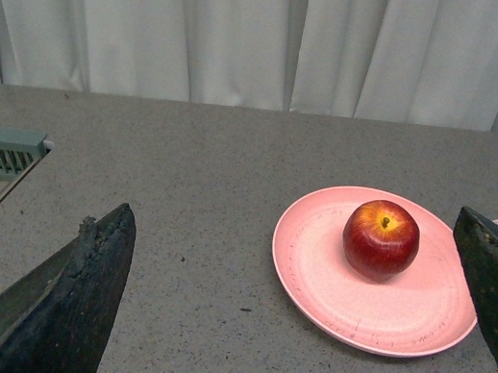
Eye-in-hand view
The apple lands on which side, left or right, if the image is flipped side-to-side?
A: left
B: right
A: left
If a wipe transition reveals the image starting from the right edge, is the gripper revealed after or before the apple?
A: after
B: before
A: after
